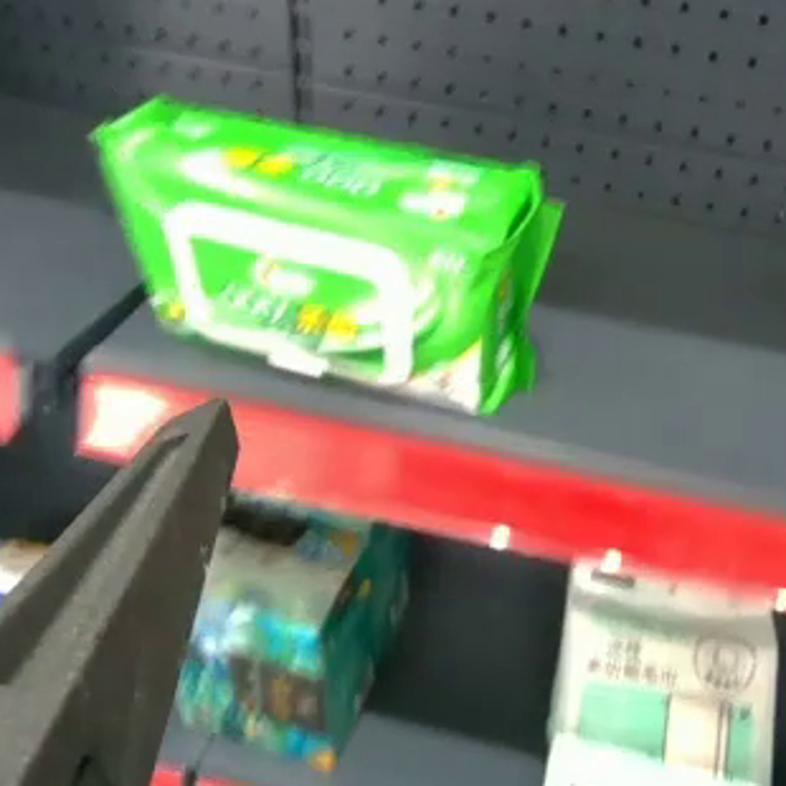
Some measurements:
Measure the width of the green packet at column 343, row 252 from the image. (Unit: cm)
That'd be about 10.8 centimeters.
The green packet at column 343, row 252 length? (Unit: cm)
I make the green packet at column 343, row 252 about 18.7 centimeters.
